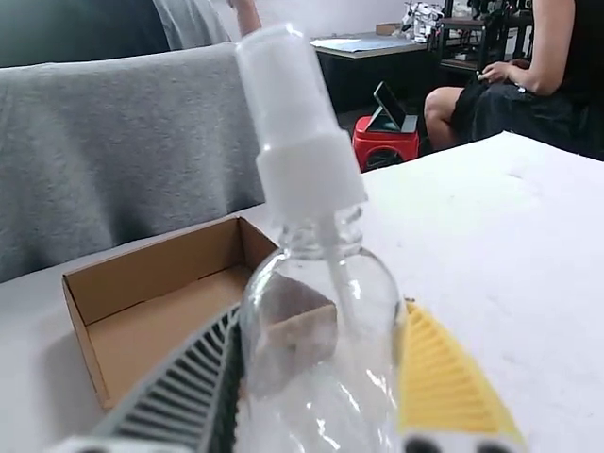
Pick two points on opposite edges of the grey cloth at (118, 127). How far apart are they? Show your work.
Actual size: about 19.4 cm
Edges: (111, 60), (132, 239)
Size in the image = sqrt((132 - 111)^2 + (239 - 60)^2) = 180 px
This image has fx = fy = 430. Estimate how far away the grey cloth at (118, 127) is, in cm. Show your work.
Distance from the camera = focal length * actual size / size in the image = 430 * 19.4 / 180 = 46.3 cm
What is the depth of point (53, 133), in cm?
40.9
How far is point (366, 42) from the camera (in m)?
2.12
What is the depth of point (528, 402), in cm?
27.2
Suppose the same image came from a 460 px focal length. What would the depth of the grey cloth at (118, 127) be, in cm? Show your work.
Distance from the camera = focal length * actual size / size in the image = 460 * 19.4 / 180 = 49.6 cm
